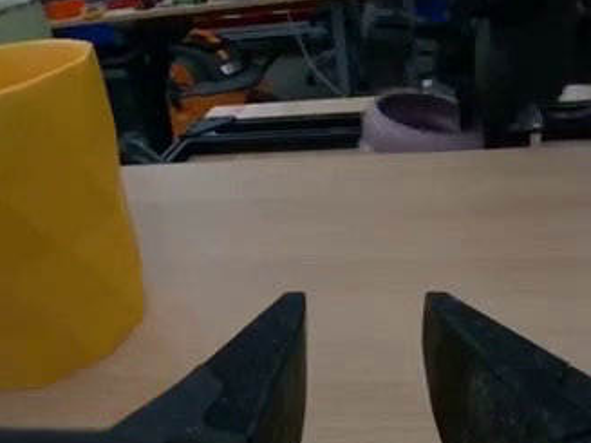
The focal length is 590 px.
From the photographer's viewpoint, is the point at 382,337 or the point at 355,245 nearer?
the point at 382,337

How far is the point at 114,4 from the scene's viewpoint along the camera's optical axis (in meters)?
3.19

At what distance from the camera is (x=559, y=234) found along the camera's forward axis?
223 millimetres

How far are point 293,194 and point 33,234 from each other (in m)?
0.13

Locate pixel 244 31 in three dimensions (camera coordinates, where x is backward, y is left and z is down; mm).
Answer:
(-3225, 275, -1041)

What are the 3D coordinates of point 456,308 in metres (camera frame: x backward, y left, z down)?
(-0.097, -0.027, 0.014)

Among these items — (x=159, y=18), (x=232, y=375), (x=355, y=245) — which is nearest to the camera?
(x=232, y=375)

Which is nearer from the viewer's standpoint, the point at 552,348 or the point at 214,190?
the point at 552,348

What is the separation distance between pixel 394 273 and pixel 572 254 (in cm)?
6.5

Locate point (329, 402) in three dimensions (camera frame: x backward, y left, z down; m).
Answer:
(-0.165, -0.010, 0.051)

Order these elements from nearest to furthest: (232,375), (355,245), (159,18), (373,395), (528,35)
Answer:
(232,375)
(373,395)
(355,245)
(528,35)
(159,18)

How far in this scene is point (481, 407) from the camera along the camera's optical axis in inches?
3.06

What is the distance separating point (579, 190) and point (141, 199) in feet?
0.68

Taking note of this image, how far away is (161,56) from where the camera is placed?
2950 mm

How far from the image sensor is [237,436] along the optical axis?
58mm

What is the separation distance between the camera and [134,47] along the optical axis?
114.48 inches

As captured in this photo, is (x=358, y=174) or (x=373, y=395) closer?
(x=373, y=395)

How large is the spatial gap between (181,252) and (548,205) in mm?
156

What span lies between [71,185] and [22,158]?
0.02 meters

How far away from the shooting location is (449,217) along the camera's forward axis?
9.59 inches

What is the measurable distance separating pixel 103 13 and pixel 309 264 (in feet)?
10.43

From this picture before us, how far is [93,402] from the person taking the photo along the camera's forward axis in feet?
0.60

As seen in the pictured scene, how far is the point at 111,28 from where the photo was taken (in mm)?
3019
